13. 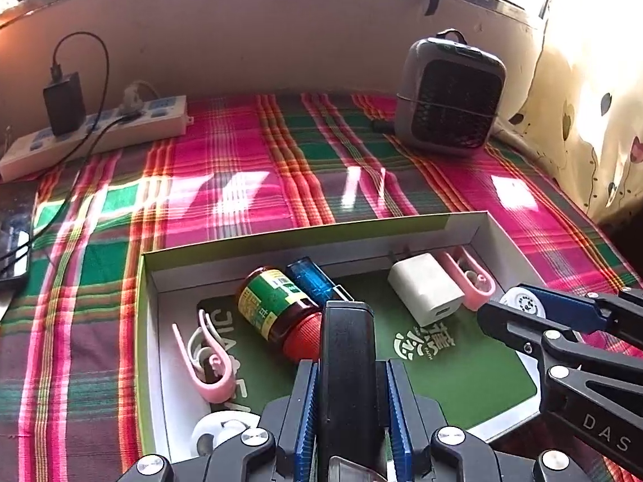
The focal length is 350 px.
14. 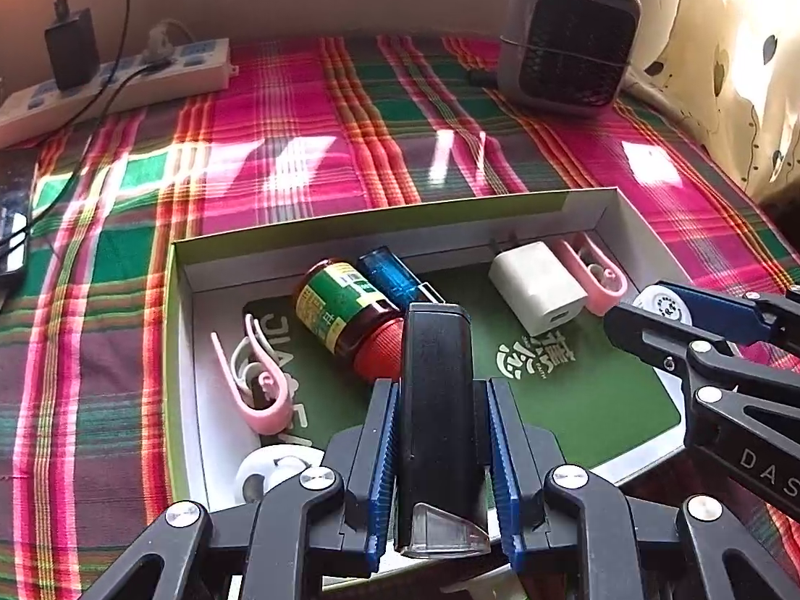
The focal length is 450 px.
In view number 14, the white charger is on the right.
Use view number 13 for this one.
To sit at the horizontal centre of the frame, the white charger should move left.
